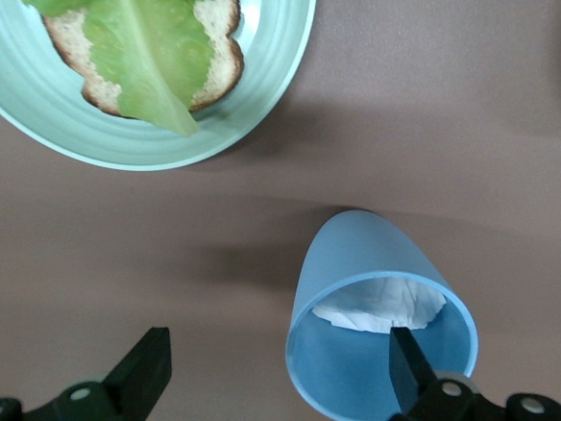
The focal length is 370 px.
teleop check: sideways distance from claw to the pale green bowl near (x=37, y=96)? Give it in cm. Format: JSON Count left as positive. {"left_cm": 14.2}
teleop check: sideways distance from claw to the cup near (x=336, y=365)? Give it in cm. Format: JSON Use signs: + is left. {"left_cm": -2.7}
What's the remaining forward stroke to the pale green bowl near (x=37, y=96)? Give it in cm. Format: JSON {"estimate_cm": 5.6}
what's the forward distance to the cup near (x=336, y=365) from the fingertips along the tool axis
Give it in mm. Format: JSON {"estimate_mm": 24}
